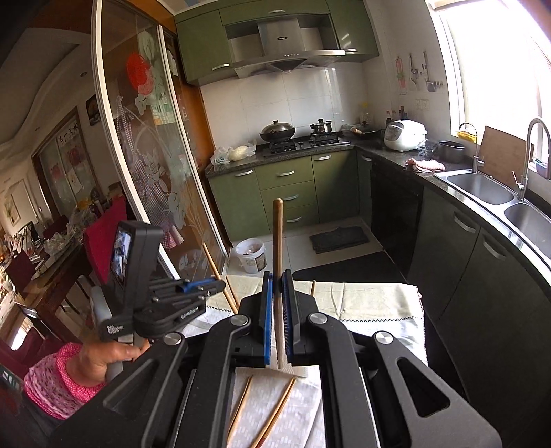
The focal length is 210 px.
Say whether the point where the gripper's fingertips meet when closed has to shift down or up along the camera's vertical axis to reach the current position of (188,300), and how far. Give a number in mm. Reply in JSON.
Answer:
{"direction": "down", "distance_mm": 41}

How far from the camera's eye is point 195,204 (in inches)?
56.98

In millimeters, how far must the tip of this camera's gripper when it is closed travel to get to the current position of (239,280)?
537

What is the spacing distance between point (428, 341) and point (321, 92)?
228.0 cm

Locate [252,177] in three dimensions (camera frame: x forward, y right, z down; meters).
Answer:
(1.702, -0.171, -0.407)

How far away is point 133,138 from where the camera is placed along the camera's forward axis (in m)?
0.761

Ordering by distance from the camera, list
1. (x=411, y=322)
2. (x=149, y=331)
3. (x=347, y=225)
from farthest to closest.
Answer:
(x=347, y=225) → (x=411, y=322) → (x=149, y=331)

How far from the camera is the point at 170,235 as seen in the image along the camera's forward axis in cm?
101.6

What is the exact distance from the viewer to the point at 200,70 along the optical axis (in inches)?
52.73

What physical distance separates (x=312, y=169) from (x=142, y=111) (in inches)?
52.16

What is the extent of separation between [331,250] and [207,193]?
1158mm

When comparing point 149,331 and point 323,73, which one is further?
point 323,73

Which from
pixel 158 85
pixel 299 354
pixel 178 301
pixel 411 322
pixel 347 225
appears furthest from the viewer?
pixel 347 225

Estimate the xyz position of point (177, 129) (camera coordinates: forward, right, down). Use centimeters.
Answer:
(127.5, -67.7, -69.1)

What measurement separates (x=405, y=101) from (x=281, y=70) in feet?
3.779

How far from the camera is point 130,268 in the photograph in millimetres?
149

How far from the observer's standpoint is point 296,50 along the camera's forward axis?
134.5cm

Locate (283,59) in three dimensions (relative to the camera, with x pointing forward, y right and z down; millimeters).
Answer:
(1298, 77, -1329)

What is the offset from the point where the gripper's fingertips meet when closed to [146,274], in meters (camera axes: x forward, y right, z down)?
(0.034, -0.115, 0.006)

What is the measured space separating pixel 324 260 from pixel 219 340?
1.678m

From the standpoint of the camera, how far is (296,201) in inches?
72.52

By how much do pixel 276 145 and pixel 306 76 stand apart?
0.841 m

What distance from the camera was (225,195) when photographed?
69.67 inches

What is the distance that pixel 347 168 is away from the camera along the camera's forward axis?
1688 millimetres

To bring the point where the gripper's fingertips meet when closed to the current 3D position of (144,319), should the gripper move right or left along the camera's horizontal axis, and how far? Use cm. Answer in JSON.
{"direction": "left", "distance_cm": 11.4}

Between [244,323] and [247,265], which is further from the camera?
[247,265]
